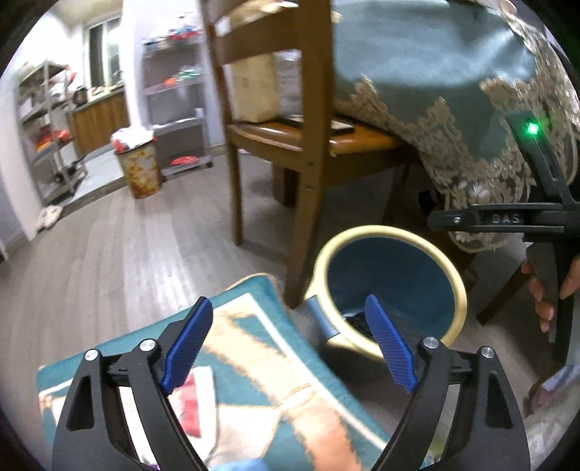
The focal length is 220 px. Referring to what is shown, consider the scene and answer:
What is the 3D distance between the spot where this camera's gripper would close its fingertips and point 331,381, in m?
0.176

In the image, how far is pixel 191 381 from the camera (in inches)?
7.89

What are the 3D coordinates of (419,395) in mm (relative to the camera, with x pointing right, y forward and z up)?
(39, 47, -48)

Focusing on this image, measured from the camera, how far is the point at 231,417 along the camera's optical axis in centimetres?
19.1

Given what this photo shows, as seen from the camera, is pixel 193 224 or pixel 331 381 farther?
pixel 193 224

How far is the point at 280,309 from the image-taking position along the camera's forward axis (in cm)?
31.1

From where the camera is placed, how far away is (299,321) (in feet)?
1.780

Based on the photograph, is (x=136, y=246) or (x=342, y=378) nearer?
(x=342, y=378)

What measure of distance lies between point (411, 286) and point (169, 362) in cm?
47.0

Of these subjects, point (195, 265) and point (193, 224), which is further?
point (193, 224)

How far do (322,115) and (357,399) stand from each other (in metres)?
0.540

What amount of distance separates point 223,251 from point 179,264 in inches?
6.19

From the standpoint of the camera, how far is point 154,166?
985mm

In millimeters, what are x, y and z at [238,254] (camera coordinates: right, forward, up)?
(-173, 717, -52)

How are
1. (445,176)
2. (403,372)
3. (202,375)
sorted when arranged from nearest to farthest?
1. (403,372)
2. (202,375)
3. (445,176)

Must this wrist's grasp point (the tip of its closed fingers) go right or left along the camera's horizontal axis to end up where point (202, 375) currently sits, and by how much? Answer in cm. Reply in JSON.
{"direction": "left", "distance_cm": 10.4}

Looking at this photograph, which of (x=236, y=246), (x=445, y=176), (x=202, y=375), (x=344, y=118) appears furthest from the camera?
(x=236, y=246)

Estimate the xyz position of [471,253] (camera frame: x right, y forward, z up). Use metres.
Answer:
(0.356, 0.335, -0.029)

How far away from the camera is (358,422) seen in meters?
0.183

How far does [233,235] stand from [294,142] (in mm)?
460

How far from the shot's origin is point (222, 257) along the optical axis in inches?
27.81

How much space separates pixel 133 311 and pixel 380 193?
115.4 centimetres

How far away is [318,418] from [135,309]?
0.605m

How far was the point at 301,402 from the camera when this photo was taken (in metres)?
0.208

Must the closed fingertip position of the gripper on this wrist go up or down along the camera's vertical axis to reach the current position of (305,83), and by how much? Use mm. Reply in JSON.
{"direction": "up", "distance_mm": 243}

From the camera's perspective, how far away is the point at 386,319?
0.092 meters

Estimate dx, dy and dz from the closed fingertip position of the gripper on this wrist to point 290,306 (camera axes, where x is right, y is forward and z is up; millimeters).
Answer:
(-1, 447, -145)
